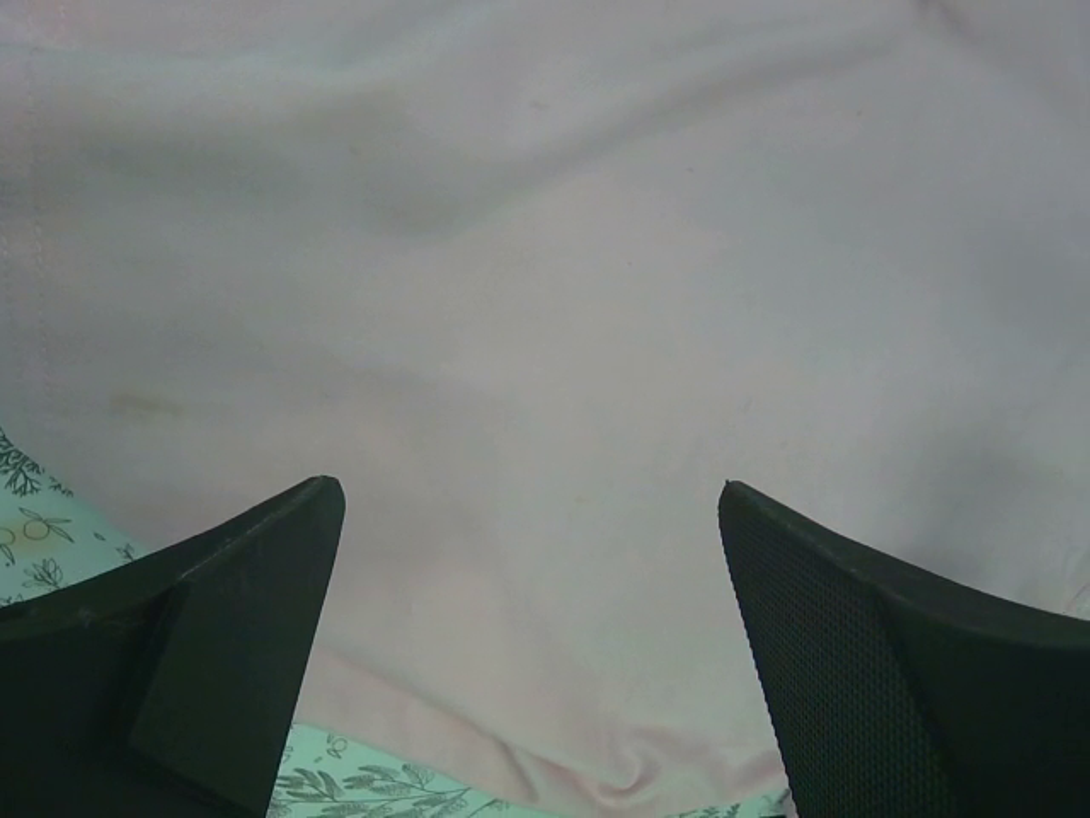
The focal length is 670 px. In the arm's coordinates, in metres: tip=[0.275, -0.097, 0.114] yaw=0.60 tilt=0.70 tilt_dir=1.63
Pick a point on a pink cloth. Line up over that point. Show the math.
Pink cloth: at (528, 268)
Where the gripper would land: (420, 393)
Error right in the picture ≈ 0.040 m
Error up in the picture ≈ 0.041 m
Picture right, in the arm's axes = (cos(yaw), sin(yaw)) = (cos(0.60), sin(0.60)) = (0.825, 0.565)
Picture up, in the arm's axes = (-sin(yaw), cos(yaw)) = (-0.565, 0.825)
Move = error right · picture right + error up · picture up = 0.040 · (0.825, 0.565) + 0.041 · (-0.565, 0.825) = (0.010, 0.056) m
Goal = tip + move = (0.275, -0.097) + (0.010, 0.056) = (0.285, -0.041) m
Distance to move = √(0.010² + 0.056²) = 0.057 m
Lined up before the move (within 0.02 m)? 0.057 ≥ 0.02, so no
